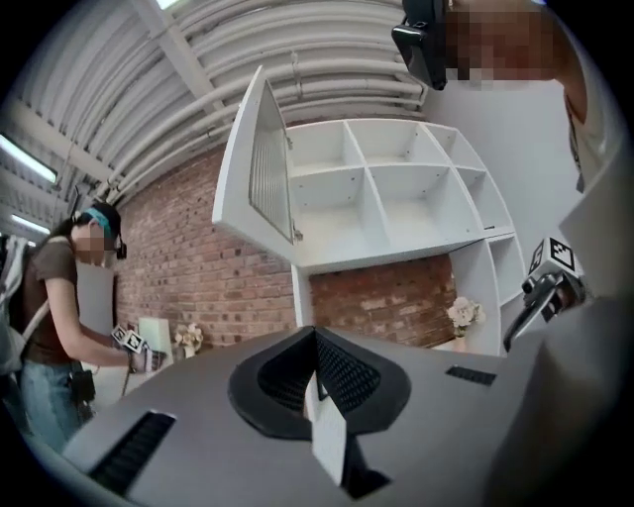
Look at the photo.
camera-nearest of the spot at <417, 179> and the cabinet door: The cabinet door.
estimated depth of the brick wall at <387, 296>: 65.0 centimetres.
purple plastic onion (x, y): Purple plastic onion not visible.
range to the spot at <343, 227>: 67.3 centimetres.
